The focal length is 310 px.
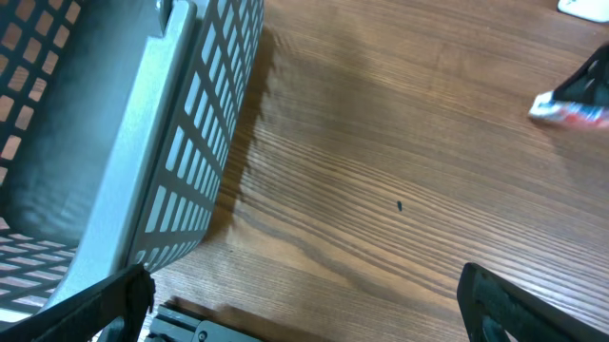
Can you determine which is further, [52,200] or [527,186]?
[527,186]

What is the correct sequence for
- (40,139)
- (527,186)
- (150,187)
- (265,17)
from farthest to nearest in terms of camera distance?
(265,17)
(527,186)
(40,139)
(150,187)

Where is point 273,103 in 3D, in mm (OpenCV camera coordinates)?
(-43, -94, 422)

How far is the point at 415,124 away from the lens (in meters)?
0.421

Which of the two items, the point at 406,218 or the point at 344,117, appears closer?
the point at 406,218

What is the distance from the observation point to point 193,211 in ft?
0.836

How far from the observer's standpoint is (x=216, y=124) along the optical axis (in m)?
0.262

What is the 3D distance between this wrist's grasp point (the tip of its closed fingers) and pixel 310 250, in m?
0.289

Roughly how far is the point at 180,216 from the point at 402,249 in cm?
27.3

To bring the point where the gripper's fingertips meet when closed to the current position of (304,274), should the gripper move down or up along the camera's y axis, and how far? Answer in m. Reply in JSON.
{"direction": "down", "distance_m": 0.090}

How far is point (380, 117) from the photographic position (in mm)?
422

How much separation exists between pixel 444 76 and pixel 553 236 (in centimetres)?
25.4

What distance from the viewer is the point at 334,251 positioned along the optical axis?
37.8 cm

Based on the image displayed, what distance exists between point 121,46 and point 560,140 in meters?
0.607

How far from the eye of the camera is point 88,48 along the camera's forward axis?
1.285 ft

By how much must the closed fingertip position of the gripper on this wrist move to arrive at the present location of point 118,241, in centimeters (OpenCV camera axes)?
(-6.1, -1.0, 0.6)

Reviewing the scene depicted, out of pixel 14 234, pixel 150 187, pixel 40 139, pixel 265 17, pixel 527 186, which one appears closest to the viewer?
pixel 150 187

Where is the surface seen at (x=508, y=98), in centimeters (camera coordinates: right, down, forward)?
(29.0, -10.5, 43.5)

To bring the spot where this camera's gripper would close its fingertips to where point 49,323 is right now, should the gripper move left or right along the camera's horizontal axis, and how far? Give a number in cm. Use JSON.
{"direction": "left", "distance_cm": 5.0}

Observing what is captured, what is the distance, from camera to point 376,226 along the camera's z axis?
386 mm

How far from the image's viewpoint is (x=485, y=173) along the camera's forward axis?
0.407 meters

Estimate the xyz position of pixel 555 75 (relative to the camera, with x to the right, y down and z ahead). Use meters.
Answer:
(0.367, -0.141, 0.447)

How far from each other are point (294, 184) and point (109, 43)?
30.4cm

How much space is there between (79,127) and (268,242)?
271 millimetres

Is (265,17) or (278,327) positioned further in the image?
(265,17)

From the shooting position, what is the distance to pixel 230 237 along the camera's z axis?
37.8 centimetres

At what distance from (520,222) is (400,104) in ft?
0.718
